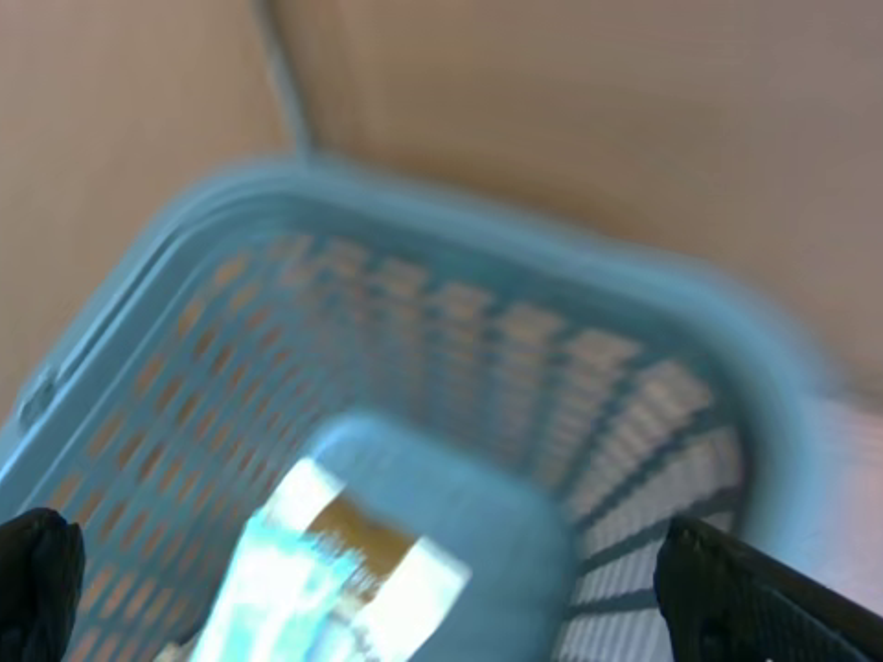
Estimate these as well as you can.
- What distance separates the basket near <545, 388> from the camera in centimetres? No need to be exact. Tell me briefly.
- The depth is 33 cm.
- Which way is the basket near <545, 388>, left or right of the gripper jaws? Tell me briefly.
- Right, no doubt.
